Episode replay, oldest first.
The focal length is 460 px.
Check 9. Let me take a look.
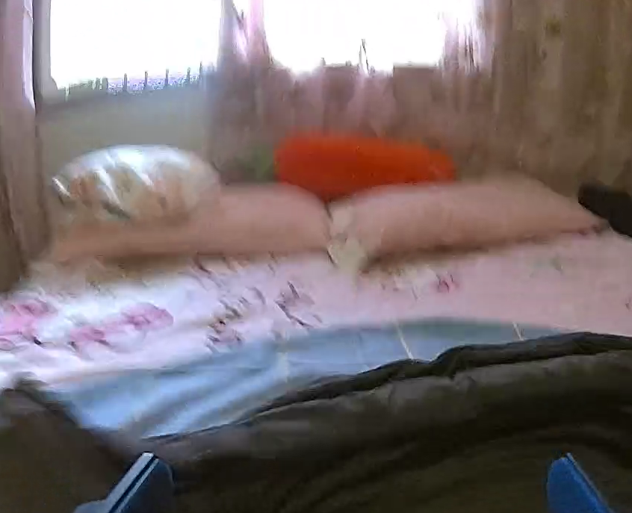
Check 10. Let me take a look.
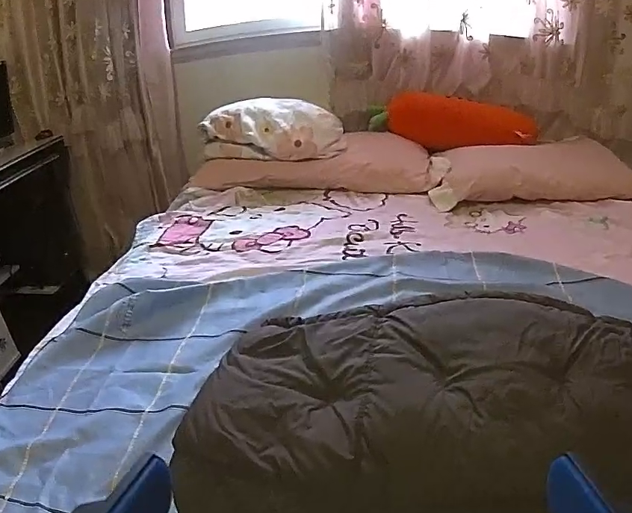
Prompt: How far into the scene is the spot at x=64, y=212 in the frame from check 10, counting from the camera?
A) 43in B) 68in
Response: B

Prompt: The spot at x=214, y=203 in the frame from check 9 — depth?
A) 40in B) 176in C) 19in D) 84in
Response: A

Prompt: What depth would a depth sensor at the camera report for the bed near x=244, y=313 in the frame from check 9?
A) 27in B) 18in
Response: A

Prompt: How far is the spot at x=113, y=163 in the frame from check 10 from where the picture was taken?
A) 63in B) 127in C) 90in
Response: A

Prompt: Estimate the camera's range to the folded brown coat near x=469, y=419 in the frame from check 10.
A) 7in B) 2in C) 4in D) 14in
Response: D

